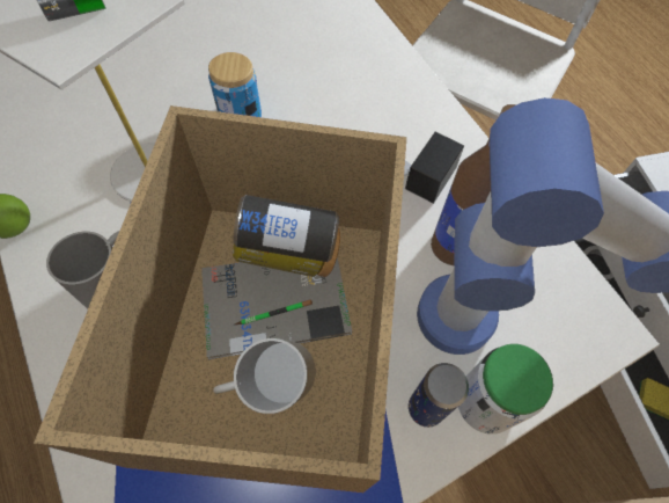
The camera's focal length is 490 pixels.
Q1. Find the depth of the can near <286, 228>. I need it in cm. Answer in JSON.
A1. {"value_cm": 59.7}

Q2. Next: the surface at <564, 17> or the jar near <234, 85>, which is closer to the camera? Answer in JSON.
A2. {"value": "jar near <234, 85>"}

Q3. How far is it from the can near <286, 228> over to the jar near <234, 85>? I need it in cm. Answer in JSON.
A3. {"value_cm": 34.3}

